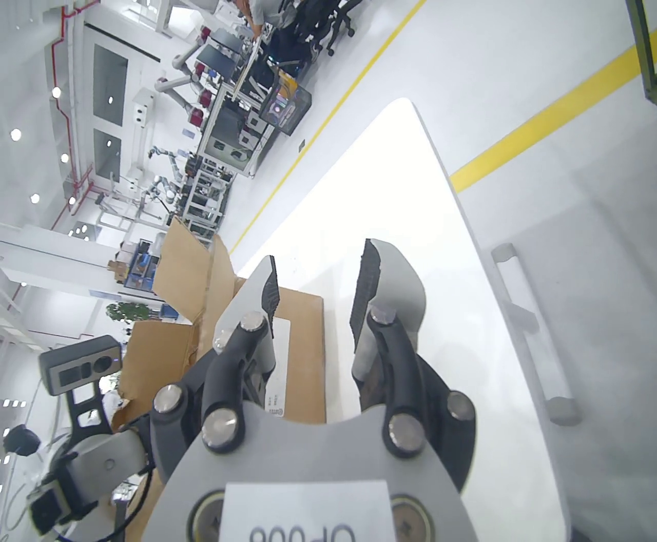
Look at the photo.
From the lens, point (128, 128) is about 5.68 m away.
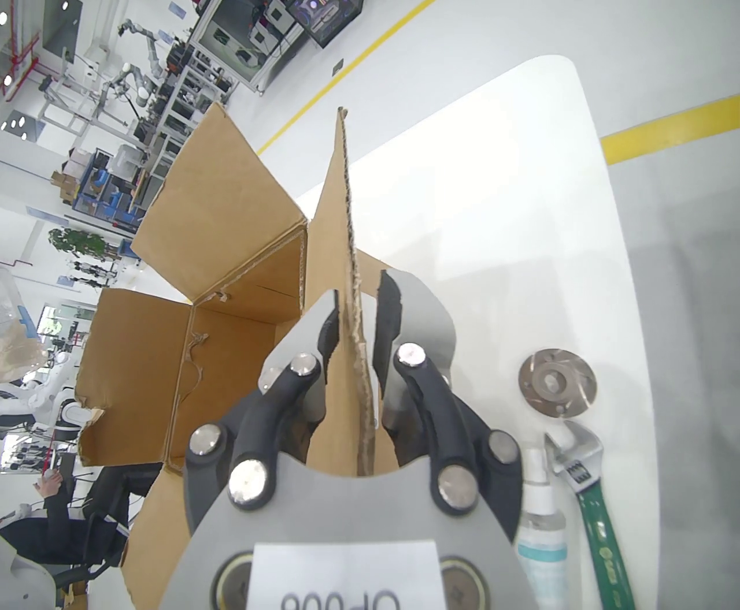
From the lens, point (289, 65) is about 2.72 m away.
